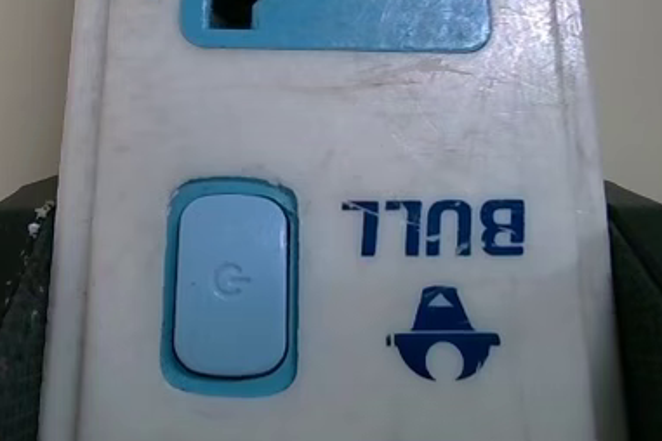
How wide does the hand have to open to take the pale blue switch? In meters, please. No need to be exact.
0.01 meters

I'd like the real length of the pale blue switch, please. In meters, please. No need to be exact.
0.02 meters

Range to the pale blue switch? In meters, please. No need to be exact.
0.07 meters

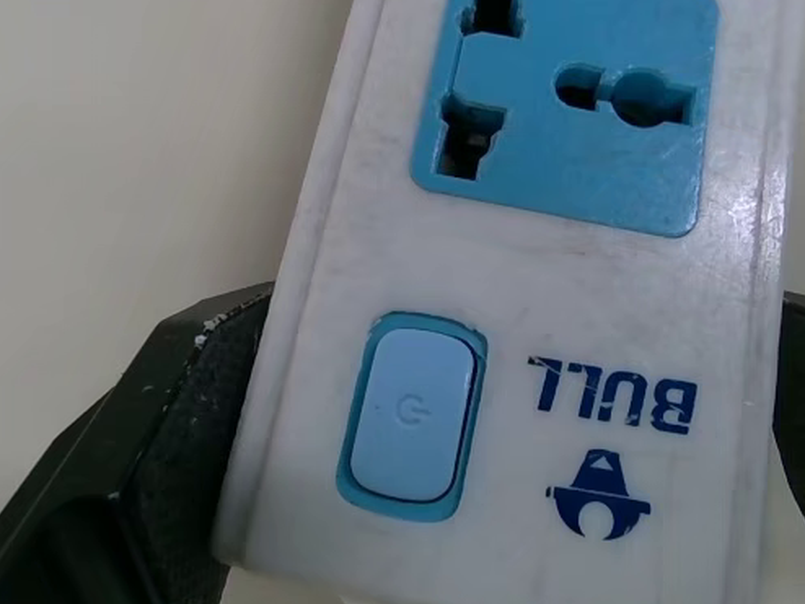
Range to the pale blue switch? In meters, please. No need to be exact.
0.07 meters

